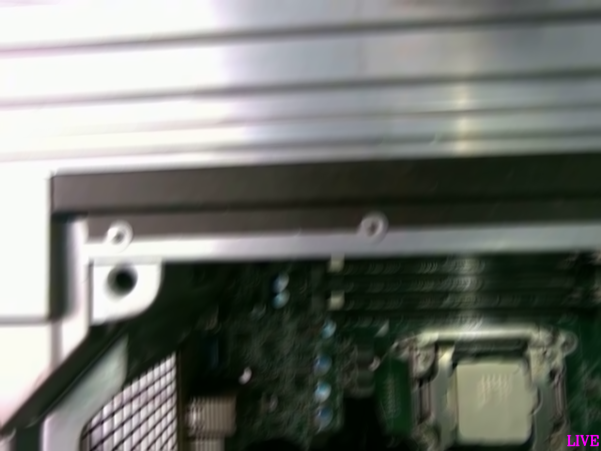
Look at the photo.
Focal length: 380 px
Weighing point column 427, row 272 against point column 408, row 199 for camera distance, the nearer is point column 408, row 199.
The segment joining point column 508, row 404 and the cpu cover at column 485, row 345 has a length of 3.2 centimetres.
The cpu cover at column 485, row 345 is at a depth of 20.8 centimetres.
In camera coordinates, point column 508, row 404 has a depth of 20.1 centimetres.
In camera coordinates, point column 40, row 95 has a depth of 26.1 centimetres.
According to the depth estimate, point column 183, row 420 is 18.8 centimetres from the camera.
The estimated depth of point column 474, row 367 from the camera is 20.4 centimetres.
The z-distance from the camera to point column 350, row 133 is 25.4 centimetres.
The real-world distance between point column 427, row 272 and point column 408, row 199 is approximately 15.6 centimetres.
